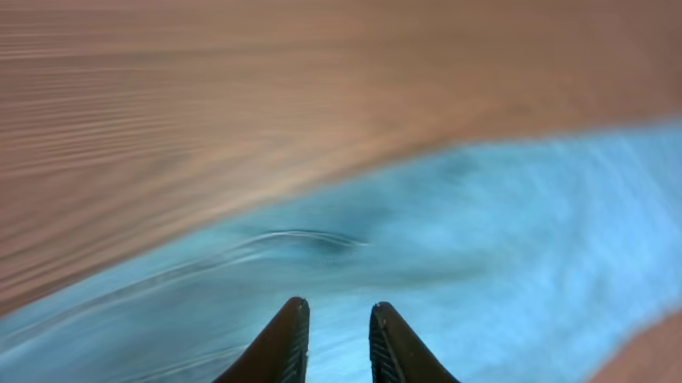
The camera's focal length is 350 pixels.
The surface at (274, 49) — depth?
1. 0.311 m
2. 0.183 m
1. 0.311 m
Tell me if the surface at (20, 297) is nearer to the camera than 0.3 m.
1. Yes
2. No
1. Yes
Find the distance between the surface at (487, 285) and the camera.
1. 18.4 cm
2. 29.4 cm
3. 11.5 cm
2. 29.4 cm
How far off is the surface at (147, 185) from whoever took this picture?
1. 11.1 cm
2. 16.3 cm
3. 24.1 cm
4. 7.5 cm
3. 24.1 cm
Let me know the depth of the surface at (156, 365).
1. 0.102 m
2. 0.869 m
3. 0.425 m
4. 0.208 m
4. 0.208 m
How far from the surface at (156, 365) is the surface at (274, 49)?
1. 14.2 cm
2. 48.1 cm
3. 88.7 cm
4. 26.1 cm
4. 26.1 cm
